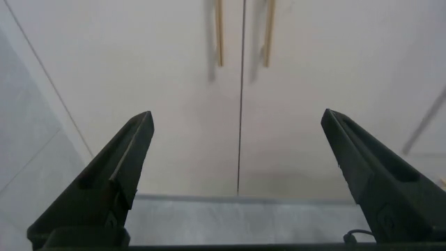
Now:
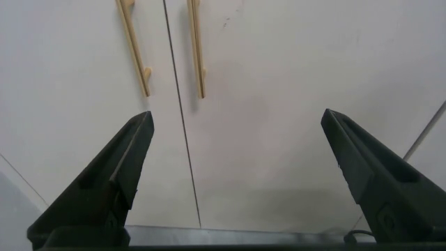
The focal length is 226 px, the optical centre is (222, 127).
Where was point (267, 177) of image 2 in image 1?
[301, 141]
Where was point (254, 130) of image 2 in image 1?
[297, 96]
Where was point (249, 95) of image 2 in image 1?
[299, 66]
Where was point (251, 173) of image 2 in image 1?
[289, 138]
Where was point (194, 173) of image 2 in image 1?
[241, 138]
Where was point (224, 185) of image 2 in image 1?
[264, 150]
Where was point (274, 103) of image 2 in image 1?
[317, 73]
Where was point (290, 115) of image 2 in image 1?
[329, 83]
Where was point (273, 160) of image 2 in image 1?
[309, 125]
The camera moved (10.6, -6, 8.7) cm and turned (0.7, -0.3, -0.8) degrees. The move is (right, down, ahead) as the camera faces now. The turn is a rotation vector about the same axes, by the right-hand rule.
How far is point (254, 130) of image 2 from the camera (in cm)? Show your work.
Same point in image 1: (297, 96)
Lens distortion: small
Corrected for the turn = (297, 96) rotated by (-0.7, 0.3, 0.8) degrees = (299, 100)
Shift in x = 299 - 254 = 45 px
Pixels from centre = 299 - 222 = 77 px
Depth = (focal length × move right - pixels from centre × move ahead) / shift = (226 × 10.6 - 77 × 8.7) / 45 = (2395.6 - 669.9) / 45 = 1725.7 / 45 = 38.3 cm
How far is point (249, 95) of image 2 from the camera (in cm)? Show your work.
Same point in image 1: (299, 66)
Lens distortion: small
Corrected for the turn = (299, 66) rotated by (-0.7, 0.3, 0.8) degrees = (301, 70)
Shift in x = 301 - 249 = 52 px
Pixels from centre = 301 - 222 = 79 px
Depth = (focal length × move right - pixels from centre × move ahead) / shift = (226 × 10.6 - 79 × 8.7) / 52 = (2395.6 - 687.3) / 52 = 1708.3 / 52 = 32.9 cm
